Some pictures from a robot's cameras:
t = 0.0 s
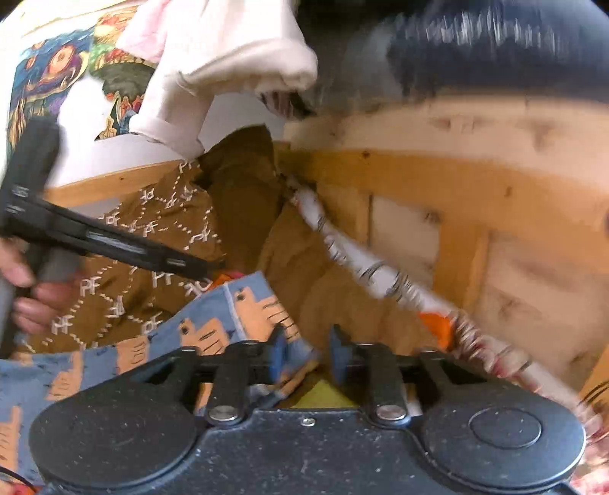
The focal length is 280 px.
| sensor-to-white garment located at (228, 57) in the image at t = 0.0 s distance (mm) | 201 |
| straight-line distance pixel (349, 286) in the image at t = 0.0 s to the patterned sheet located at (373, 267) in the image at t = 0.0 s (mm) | 119 |
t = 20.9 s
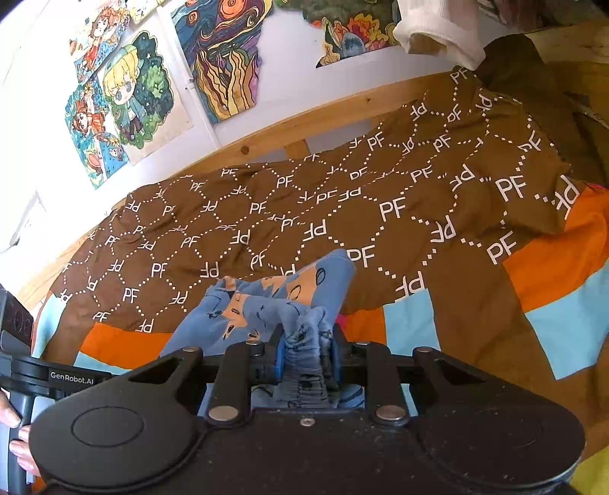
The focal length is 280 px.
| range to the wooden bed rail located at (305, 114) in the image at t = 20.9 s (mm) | 525 |
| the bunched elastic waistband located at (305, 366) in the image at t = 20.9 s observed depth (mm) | 119 |
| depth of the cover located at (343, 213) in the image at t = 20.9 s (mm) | 353 |
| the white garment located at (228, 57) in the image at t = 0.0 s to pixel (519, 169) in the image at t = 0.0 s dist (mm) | 267 |
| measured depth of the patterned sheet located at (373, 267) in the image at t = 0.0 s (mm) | 317 |
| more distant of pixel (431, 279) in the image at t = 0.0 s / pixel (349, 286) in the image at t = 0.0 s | pixel (431, 279) in the image at t = 0.0 s |
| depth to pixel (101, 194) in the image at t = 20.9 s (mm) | 795 |
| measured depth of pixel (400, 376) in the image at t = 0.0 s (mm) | 71 |
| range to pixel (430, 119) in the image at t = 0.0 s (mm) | 262 |
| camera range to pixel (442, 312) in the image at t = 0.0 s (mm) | 182 |
